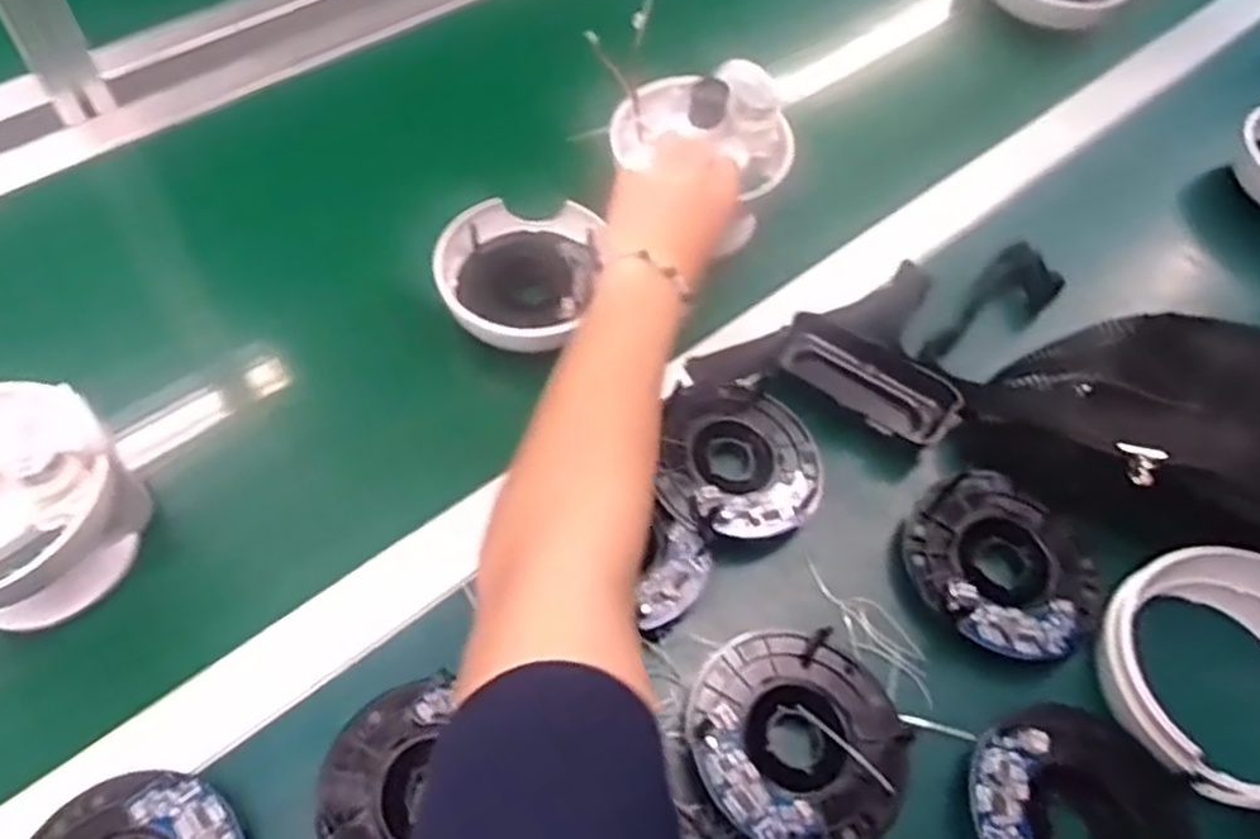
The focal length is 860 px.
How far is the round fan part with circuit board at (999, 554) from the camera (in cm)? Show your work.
Edges: (917, 501), (1084, 637)
Physical size ~ 11.8 cm
Apparent size = sqrt((1084 - 917)**2 + (637 - 501)**2) = 215 px
Distance = focal length * physical size / apparent size = 860 * 11.8 / 215 = 47.2 cm
